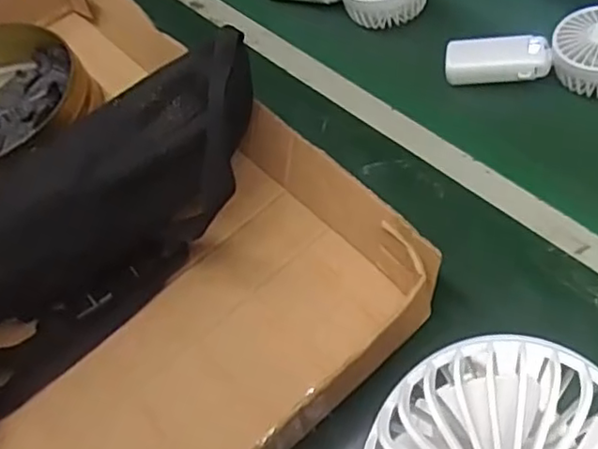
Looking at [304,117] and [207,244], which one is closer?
[207,244]

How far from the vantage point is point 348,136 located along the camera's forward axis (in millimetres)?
549

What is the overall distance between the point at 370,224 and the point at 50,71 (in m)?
0.40

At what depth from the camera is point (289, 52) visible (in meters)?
0.63

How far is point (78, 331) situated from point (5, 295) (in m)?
0.06

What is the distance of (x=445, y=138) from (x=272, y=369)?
241 millimetres

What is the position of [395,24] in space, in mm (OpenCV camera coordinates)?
(100, -204, 638)

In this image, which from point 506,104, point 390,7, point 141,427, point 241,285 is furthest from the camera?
point 390,7

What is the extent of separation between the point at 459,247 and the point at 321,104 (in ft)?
0.68

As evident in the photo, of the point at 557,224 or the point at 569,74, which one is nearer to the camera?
the point at 557,224

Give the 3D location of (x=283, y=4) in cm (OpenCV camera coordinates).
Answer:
(-1.2, -24.3, 71.2)

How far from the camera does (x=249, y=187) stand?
1.765 ft

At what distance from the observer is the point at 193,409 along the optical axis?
1.440 ft

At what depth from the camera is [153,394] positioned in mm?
450

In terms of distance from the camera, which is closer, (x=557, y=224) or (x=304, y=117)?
(x=557, y=224)

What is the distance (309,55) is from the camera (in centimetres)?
62.6

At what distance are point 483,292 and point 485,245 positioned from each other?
43 millimetres

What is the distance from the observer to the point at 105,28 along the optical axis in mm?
707

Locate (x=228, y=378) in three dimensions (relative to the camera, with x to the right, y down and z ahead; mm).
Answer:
(-43, 102, 443)

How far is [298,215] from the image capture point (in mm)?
506

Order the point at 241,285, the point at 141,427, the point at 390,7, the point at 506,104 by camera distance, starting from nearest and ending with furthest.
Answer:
1. the point at 141,427
2. the point at 241,285
3. the point at 506,104
4. the point at 390,7

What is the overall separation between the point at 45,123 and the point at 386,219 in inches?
12.39

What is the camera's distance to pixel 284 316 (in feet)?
1.51
